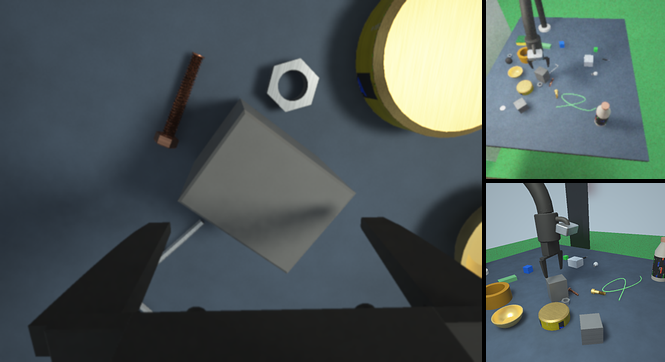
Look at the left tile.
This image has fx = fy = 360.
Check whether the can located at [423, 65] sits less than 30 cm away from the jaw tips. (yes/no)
yes
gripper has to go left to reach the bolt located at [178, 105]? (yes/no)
yes
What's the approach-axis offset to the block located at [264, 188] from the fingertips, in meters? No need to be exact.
0.02 m
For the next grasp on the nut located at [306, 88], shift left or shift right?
right
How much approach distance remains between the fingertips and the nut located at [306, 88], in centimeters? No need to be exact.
8 cm
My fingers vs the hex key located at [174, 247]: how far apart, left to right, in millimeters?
54 mm to the left
